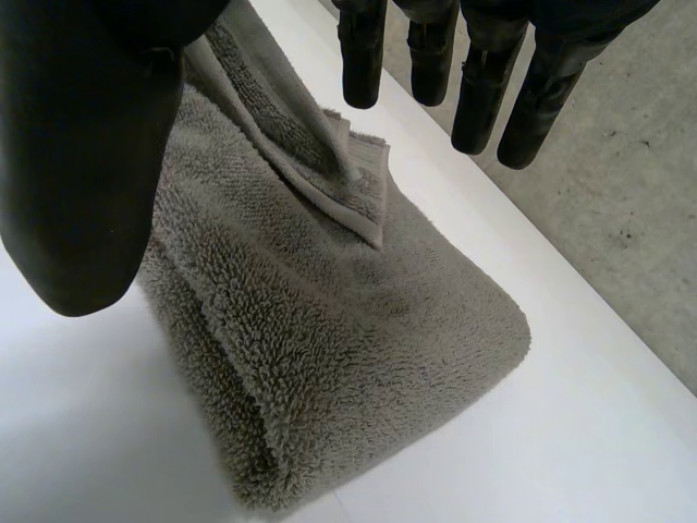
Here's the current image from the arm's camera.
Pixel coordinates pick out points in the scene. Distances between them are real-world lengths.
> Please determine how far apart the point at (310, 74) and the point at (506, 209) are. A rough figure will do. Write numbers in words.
three hundred forty-four millimetres
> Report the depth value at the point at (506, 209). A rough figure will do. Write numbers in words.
six hundred nineteen millimetres
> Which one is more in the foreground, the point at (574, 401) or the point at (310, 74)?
the point at (574, 401)
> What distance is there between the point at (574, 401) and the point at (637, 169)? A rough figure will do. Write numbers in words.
three hundred twenty-seven millimetres
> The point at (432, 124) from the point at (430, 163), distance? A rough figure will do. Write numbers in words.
one hundred thirty-three millimetres
